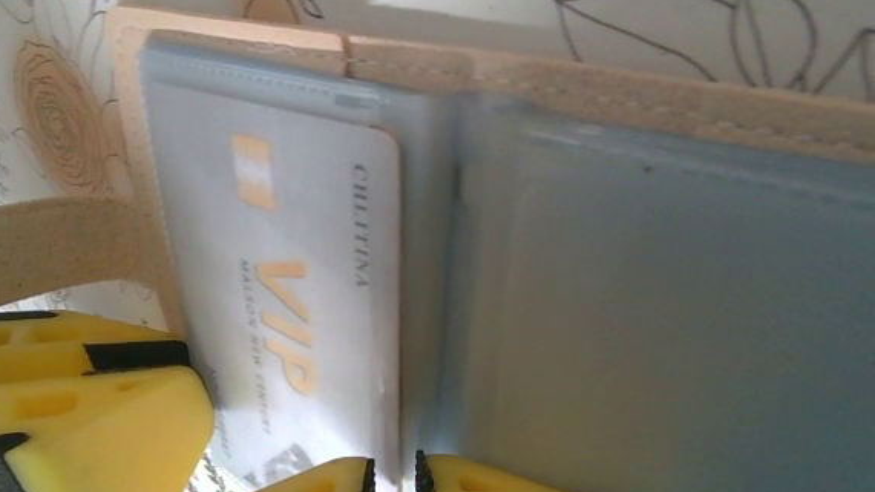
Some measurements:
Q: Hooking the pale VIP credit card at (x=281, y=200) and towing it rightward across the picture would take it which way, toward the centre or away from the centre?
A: Toward the centre.
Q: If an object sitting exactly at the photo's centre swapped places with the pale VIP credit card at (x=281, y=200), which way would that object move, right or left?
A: Left.
